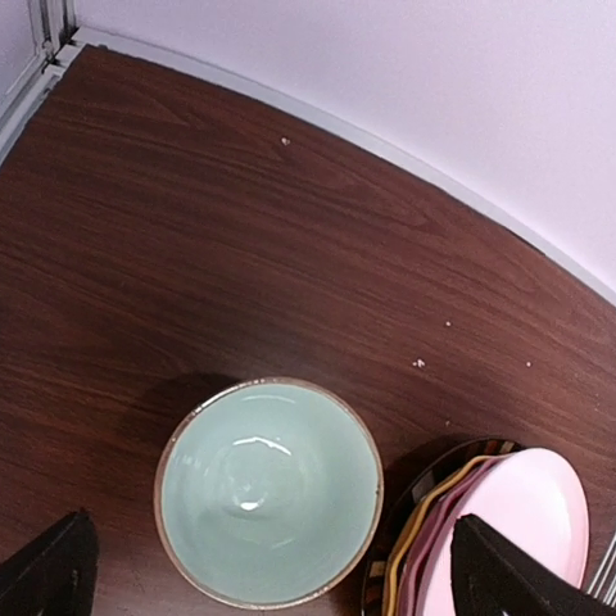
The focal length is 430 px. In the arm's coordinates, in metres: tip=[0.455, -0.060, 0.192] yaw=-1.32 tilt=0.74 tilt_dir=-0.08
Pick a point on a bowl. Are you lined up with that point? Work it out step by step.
Bowl: at (271, 475)
Where the gripper would land if lowered vertically: (203, 486)
Gap right in the image ≈ 0.039 m
Gap up in the image ≈ 0.006 m
Image right, in the arm's axes = (cos(yaw), sin(yaw)) = (cos(-1.32), sin(-1.32)) = (0.248, -0.969)
Image up, in the arm's axes = (-sin(yaw), cos(yaw)) = (0.969, 0.248)
Move = gap right × image right + gap up × image up = 0.039 × (0.248, -0.969) + 0.006 × (0.969, 0.248) = (0.015, -0.036) m
Target = tip + move = (0.455, -0.060) + (0.015, -0.036) = (0.470, -0.096) m
Length of the move = √(0.015² + (-0.036)²) = 0.039 m
Lined up (within 0.02 m)? 0.039 ≥ 0.02, so no
